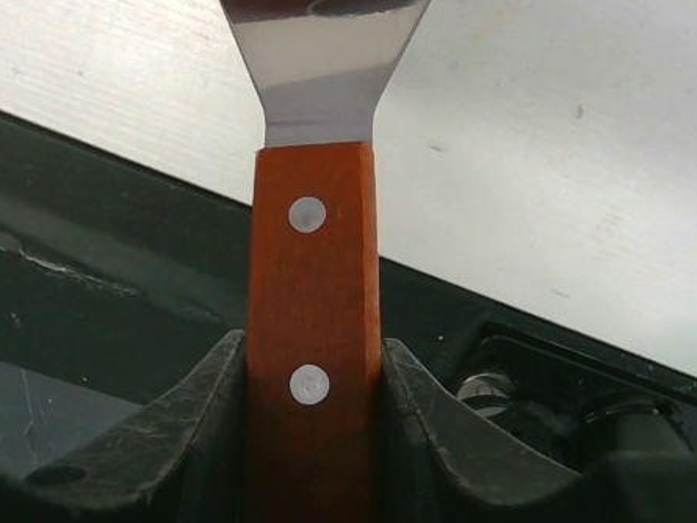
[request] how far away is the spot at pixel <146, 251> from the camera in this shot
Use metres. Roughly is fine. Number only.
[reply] 0.30
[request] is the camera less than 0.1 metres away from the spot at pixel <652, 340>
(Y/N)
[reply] N
